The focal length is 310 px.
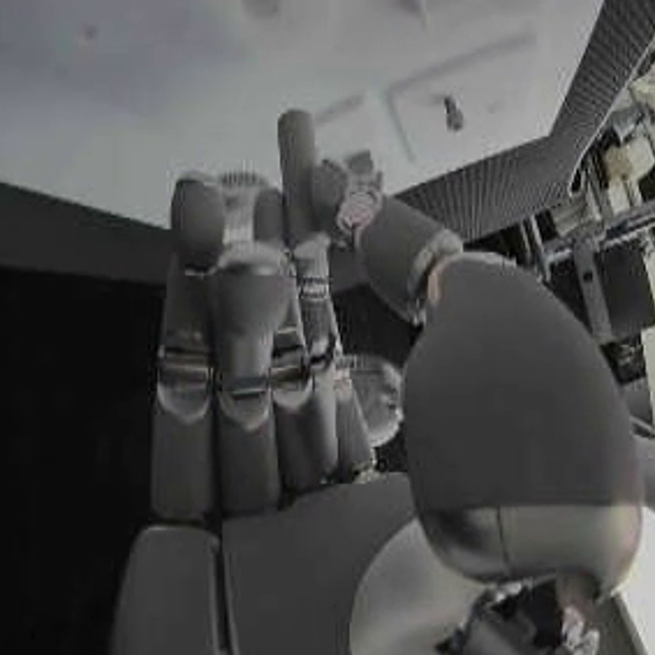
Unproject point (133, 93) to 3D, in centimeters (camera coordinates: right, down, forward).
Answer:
(-10.6, -9.3, 12.8)

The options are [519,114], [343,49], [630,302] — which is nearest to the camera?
[343,49]

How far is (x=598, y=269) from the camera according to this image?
936mm

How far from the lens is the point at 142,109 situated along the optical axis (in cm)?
14.1

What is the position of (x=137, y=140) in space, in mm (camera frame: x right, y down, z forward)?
(-122, -89, 162)

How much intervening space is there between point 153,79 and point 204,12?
1.70 inches

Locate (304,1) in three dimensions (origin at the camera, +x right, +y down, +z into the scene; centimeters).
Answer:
(-1.6, -12.1, 11.3)

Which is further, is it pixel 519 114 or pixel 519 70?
pixel 519 114

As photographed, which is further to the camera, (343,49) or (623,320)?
(623,320)

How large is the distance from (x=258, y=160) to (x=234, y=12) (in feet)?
0.390

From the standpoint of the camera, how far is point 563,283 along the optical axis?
40.39 inches

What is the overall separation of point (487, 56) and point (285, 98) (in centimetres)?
13.6

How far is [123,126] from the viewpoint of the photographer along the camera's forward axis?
147mm

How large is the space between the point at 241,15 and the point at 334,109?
9.4 centimetres

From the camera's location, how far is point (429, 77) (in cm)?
17.2

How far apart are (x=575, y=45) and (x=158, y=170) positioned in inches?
12.58

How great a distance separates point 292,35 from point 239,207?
13.2 centimetres

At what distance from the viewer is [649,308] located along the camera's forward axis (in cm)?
79.4

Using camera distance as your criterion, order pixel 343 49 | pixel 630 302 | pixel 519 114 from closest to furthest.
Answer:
pixel 343 49 → pixel 519 114 → pixel 630 302

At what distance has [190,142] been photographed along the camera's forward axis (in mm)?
183

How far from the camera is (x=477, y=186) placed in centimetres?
37.9

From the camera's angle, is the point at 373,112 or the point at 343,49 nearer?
the point at 343,49

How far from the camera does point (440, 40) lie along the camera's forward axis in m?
0.143
